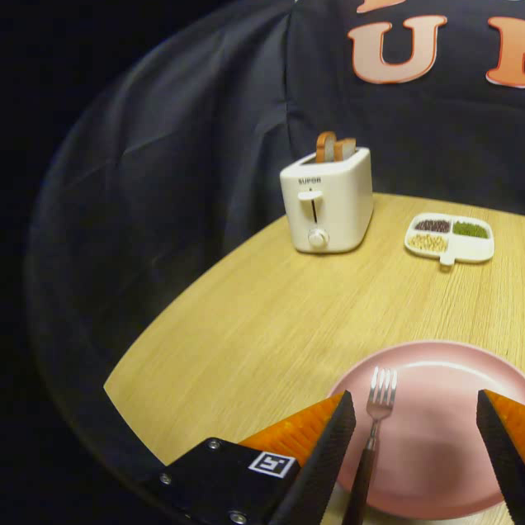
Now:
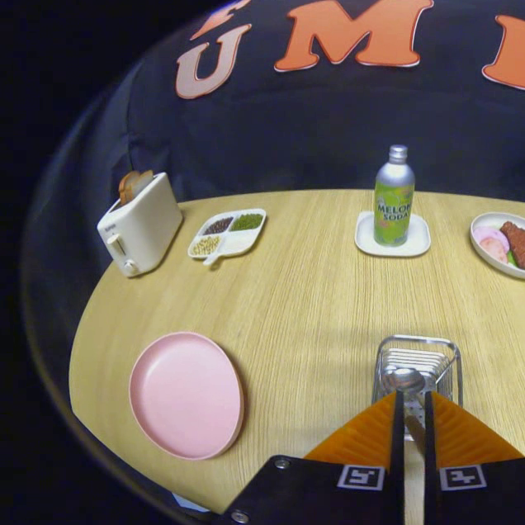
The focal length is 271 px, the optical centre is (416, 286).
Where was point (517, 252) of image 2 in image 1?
out of view
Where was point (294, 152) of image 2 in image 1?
[501, 171]
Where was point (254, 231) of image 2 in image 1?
[487, 241]
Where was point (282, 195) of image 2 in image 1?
[488, 212]
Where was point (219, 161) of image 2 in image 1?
[409, 160]
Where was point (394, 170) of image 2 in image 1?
out of view
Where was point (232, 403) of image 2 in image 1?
hidden
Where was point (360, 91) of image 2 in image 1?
out of view
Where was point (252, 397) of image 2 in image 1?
out of view
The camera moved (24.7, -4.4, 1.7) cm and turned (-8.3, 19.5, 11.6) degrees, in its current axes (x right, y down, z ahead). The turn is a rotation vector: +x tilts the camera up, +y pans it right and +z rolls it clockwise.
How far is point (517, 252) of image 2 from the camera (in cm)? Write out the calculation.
Same point in image 1: out of view, so can't triangulate
Estimated depth ~ 45.3 cm
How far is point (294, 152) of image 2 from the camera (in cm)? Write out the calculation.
Same point in image 1: (501, 171)
Lens distortion: too large to triangulate
Estimated depth ~ 56.8 cm
